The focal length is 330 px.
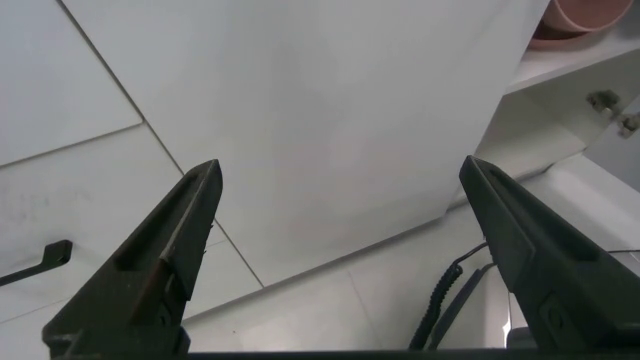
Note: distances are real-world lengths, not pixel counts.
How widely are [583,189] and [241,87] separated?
87.3cm

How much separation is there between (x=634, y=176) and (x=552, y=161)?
0.148m

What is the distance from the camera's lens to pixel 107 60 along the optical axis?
0.645 feet

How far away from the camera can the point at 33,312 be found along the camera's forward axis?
379mm

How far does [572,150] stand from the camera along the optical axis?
69.7 centimetres

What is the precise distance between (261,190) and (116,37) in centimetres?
20.0

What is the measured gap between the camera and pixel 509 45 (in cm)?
33.6

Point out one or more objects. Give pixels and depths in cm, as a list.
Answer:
- shut cabinet door (300, 119): 30.0 cm

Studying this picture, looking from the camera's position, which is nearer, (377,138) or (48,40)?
(48,40)

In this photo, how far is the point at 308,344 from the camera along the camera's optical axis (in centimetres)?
62.6

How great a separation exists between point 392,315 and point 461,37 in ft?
1.721

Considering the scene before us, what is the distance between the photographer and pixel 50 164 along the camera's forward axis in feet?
0.780

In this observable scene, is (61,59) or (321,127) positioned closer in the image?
(61,59)

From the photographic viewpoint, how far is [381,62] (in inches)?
11.26

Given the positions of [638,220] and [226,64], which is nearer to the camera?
[226,64]

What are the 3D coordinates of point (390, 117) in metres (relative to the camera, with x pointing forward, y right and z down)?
(0.348, 0.076, -0.072)

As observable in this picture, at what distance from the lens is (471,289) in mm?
663

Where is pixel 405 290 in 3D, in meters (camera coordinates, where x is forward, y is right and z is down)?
(0.670, 0.177, 0.217)
